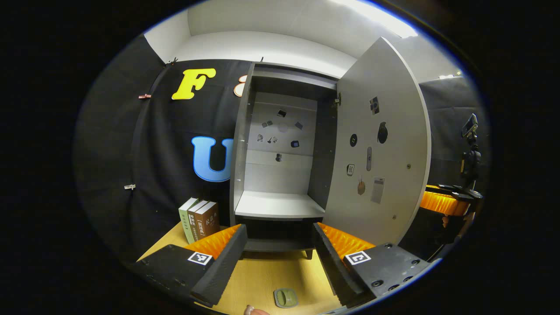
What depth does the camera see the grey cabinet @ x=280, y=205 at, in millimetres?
Estimated at 575 mm.

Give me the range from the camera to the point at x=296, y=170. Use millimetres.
The depth is 793 mm.

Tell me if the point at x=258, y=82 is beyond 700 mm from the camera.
No.

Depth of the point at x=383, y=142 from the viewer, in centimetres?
The depth is 26.2 cm.

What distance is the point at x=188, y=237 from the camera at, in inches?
Somewhere near 18.9 in.

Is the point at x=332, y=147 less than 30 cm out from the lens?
No.

